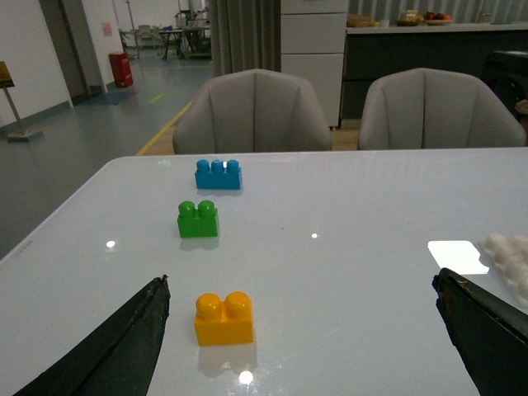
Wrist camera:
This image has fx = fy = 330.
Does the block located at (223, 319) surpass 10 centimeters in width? no
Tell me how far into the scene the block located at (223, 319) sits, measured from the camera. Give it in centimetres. about 35.6 centimeters
